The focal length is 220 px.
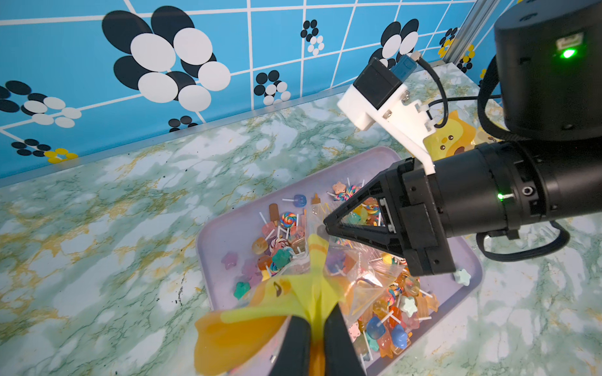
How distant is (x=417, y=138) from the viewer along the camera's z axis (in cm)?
15.7

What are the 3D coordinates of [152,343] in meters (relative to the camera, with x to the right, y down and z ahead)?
(-0.181, 0.177, 0.286)

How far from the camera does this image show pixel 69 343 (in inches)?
11.11

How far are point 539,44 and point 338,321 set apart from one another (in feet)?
0.451

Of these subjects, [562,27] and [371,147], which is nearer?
[562,27]

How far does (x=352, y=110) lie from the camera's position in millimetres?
169

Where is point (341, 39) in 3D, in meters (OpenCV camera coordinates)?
(0.090, -0.306, 0.459)

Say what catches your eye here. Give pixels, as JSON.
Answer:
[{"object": "ziploc bag", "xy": [364, 284]}]

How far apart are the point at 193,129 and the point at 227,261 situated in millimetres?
260

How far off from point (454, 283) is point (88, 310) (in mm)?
506

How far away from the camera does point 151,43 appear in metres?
0.326

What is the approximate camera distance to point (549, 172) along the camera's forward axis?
113 millimetres

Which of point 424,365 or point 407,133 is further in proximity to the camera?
point 424,365

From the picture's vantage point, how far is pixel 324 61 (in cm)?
48.5

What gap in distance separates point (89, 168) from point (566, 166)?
0.567 meters

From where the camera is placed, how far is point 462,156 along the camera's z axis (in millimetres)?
147

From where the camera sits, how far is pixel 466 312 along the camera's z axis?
1.042ft

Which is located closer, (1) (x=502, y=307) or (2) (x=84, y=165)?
(1) (x=502, y=307)
